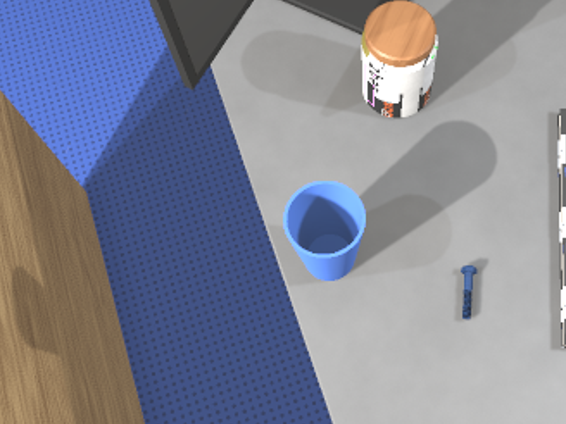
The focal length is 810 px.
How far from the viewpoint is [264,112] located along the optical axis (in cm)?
81.7

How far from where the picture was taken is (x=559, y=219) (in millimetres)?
746

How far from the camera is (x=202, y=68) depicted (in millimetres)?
664

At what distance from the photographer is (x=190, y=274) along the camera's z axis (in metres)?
1.457

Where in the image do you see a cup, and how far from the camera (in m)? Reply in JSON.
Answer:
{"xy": [325, 228], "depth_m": 0.748}

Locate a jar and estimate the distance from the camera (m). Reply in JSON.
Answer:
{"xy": [399, 57], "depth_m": 0.698}

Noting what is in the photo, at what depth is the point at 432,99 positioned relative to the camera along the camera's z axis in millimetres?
805
